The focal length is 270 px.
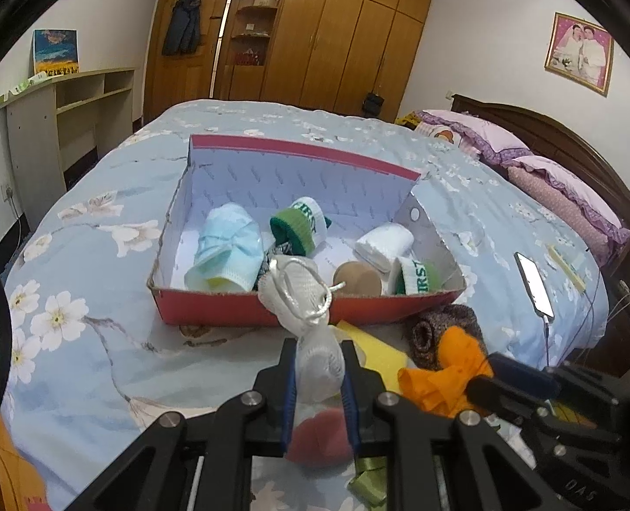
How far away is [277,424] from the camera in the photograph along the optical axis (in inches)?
2.66

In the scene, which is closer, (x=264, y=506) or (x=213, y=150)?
(x=264, y=506)

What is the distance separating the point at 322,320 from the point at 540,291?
54.1 centimetres

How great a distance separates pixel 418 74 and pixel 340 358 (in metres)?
3.345

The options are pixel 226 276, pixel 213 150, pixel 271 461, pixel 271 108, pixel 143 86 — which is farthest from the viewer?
pixel 143 86

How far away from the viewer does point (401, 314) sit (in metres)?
0.230

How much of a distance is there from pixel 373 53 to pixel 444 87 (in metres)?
0.872

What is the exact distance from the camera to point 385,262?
27.9 cm

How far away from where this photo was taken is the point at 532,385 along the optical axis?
108mm

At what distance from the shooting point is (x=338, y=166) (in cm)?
29.7

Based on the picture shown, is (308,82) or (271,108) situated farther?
(308,82)

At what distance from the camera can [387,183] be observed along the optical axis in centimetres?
32.2

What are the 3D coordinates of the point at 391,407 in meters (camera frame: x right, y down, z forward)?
(0.024, 0.046, 0.070)

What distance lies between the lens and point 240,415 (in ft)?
0.218

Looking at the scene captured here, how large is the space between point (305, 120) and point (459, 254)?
0.841m

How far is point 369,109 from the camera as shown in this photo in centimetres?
263.8

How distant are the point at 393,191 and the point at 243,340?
257 mm

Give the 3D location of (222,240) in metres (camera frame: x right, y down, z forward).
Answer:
(-0.079, -0.014, 0.220)

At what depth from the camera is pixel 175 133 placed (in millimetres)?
542

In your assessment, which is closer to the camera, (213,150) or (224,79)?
(213,150)

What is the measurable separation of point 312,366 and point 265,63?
3.038 meters

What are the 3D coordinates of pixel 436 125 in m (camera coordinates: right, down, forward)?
(0.753, -0.834, 1.415)

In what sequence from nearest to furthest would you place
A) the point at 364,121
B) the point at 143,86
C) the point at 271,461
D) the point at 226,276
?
the point at 271,461
the point at 226,276
the point at 364,121
the point at 143,86
